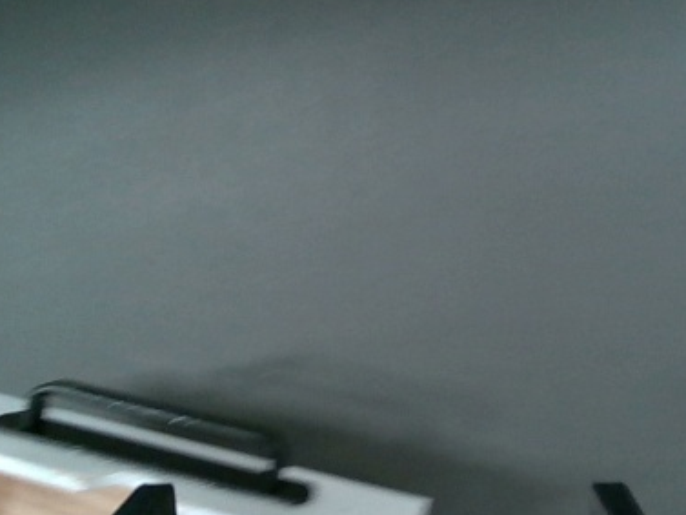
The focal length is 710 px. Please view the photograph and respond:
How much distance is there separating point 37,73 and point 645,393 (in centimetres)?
52.2

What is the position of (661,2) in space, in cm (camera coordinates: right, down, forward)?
(21.3, -17.1, 45.1)

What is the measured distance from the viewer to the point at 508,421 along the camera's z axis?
0.512 m

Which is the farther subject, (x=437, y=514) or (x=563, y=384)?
(x=437, y=514)

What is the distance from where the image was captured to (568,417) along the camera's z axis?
19.67 inches

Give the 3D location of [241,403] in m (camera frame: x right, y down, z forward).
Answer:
(-0.079, 0.115, 0.565)

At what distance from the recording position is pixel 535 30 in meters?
0.475

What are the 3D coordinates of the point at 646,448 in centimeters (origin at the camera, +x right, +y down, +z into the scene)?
(21.9, 13.8, 48.8)

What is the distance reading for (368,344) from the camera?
53.2 centimetres

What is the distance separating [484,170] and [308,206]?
13.4cm

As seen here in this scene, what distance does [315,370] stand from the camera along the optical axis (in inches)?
21.48

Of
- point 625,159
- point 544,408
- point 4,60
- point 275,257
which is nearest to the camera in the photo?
point 625,159

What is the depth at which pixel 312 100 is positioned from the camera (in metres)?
0.522

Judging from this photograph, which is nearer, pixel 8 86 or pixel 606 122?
pixel 606 122

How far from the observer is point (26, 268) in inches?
23.60

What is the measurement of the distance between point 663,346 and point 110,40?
47.0 cm

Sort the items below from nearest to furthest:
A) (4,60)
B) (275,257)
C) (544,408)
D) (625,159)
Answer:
(625,159), (544,408), (275,257), (4,60)

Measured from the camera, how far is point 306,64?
519 millimetres

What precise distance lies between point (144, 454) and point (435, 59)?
32.1 cm

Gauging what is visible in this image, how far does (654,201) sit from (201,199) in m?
0.333

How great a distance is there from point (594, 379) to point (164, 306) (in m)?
0.334

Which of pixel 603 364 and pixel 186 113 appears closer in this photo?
pixel 603 364

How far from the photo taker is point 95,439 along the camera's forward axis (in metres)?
0.432
